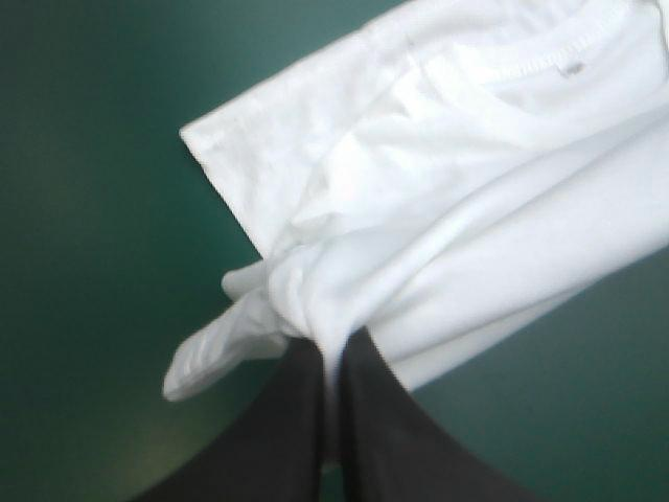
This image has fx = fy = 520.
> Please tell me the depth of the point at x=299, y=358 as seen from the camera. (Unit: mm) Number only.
98
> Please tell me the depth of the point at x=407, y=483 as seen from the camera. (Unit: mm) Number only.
61
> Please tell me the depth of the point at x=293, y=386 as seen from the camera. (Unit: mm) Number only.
88
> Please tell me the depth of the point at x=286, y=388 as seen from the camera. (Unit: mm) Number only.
88
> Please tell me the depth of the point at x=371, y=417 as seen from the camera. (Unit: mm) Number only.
79
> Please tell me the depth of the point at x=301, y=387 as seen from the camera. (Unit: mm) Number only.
88
